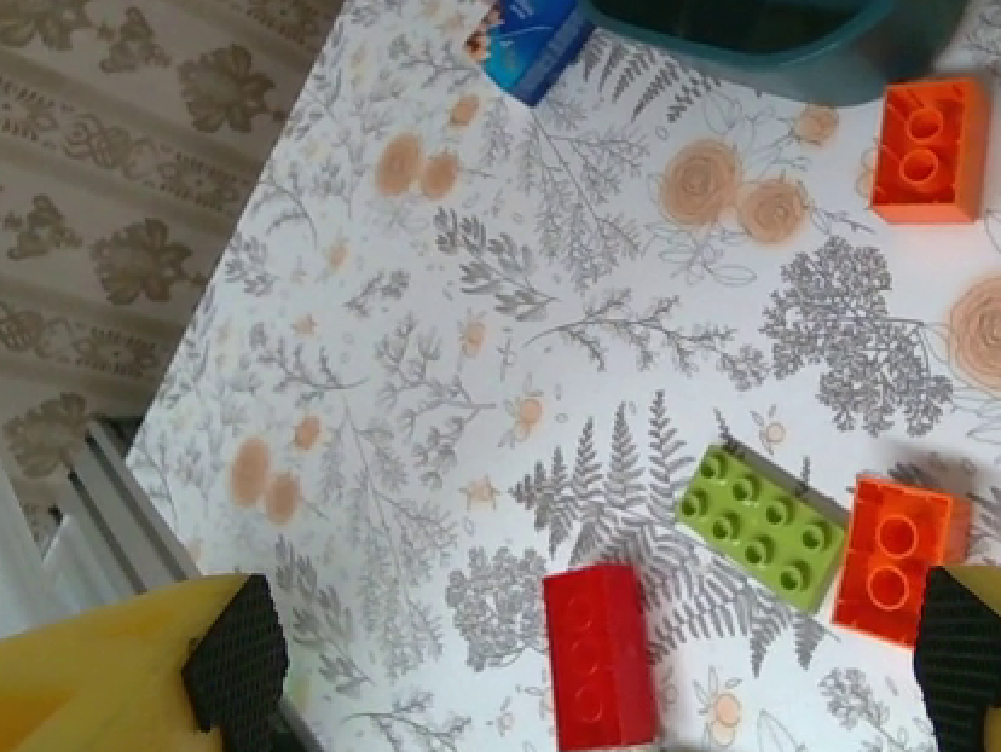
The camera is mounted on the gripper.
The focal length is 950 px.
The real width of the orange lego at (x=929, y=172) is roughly 0.036 metres.
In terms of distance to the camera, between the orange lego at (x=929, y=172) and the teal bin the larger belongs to the teal bin.
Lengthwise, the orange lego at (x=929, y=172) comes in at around 0.052 metres.
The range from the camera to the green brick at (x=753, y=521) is 0.340 metres.
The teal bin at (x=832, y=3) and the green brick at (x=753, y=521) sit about 0.213 metres from each other.
